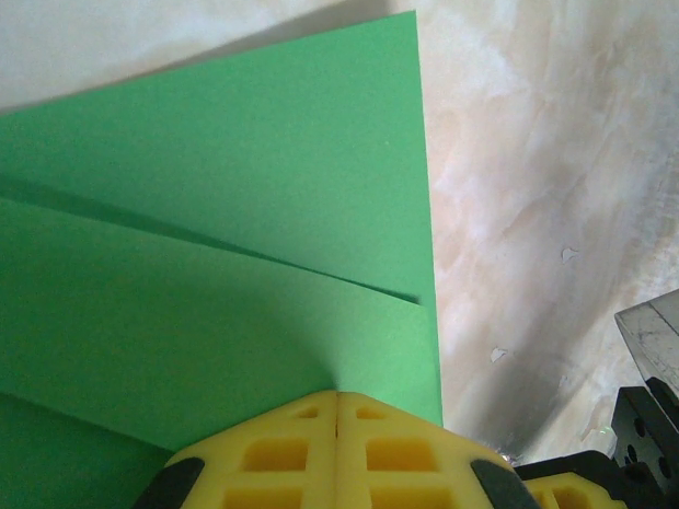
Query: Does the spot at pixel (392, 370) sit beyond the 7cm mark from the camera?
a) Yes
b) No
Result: a
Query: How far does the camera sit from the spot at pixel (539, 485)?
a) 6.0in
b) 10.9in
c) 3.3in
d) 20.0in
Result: a
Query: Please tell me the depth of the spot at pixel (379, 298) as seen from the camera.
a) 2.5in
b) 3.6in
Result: b
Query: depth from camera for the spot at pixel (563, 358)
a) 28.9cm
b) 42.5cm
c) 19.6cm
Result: c
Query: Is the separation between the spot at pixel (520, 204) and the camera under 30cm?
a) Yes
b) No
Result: a
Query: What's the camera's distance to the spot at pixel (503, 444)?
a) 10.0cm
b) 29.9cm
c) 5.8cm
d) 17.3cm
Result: d
